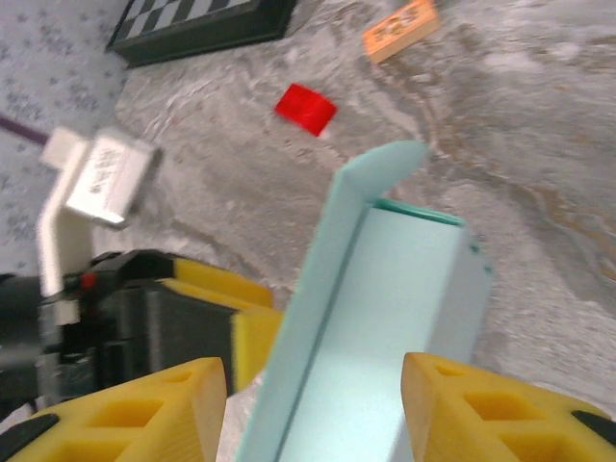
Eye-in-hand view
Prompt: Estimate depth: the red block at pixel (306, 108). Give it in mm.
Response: 331 mm

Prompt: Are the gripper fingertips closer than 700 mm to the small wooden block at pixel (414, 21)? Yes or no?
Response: yes

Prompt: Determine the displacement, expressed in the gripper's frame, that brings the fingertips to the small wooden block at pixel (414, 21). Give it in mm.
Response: right: 84 mm, then up: 97 mm, then forward: 272 mm

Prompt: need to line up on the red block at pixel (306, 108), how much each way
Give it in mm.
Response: left: 2 mm, then up: 29 mm

